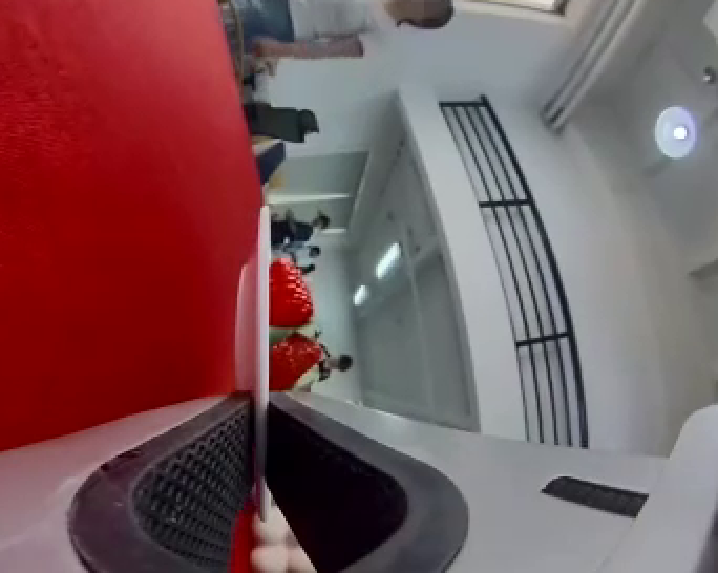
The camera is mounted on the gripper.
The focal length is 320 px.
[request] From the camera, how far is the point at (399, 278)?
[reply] 5.28m
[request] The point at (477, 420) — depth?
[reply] 2.95m
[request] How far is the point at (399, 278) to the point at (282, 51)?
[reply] 4.44m
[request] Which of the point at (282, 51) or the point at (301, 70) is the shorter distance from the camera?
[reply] The point at (282, 51)
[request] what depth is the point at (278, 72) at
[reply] 3.03m
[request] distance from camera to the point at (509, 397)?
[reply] 3.02m
